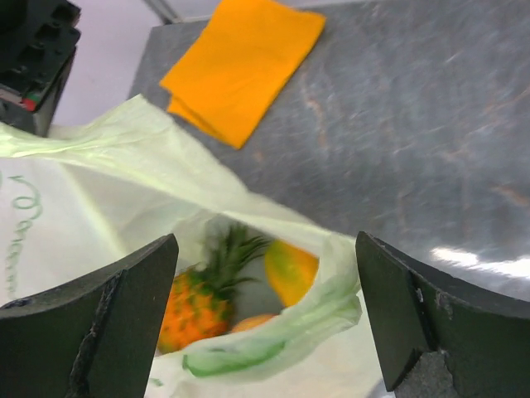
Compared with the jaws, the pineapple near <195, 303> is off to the left.
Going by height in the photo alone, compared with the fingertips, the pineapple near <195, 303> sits lower.
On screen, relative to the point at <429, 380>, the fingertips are higher.
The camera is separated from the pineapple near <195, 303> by 43 cm.
